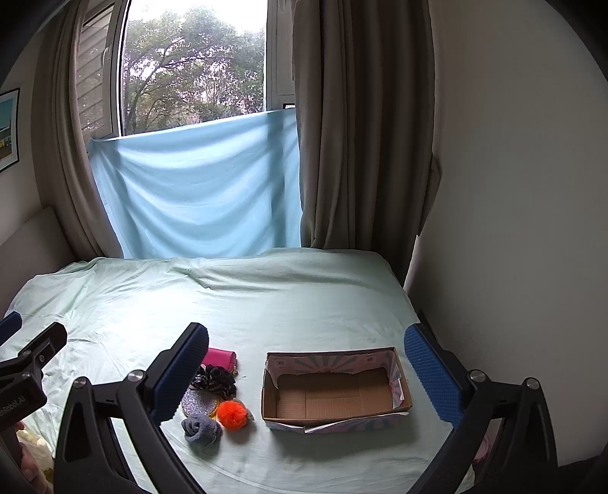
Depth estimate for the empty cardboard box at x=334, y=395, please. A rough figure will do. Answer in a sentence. It's roughly 47cm from the lens.
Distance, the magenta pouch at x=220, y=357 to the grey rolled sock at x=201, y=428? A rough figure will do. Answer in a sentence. That's roughly 20cm.
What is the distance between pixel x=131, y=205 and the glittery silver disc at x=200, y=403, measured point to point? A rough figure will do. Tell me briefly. Somewhere around 108cm.
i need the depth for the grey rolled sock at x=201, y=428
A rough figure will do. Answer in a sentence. The depth is 35cm.
